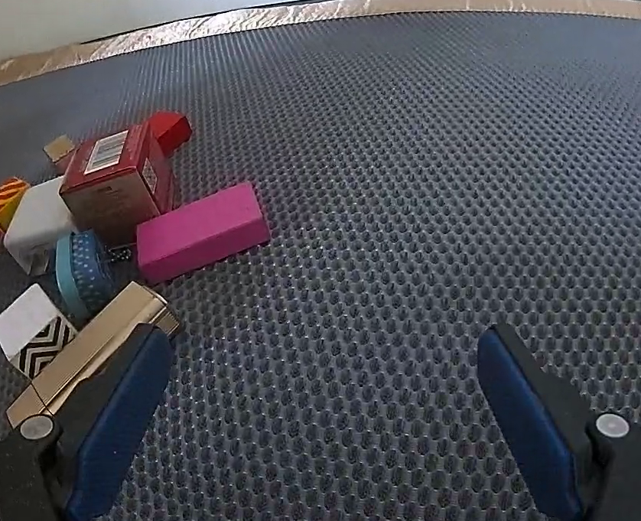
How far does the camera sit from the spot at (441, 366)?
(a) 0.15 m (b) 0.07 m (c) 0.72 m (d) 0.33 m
a

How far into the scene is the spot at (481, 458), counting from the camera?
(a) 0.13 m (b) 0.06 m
a

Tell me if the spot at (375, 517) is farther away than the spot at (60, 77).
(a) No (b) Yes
a

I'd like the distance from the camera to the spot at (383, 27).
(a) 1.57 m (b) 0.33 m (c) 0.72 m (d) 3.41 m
b

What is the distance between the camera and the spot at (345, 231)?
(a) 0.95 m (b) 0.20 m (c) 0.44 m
b

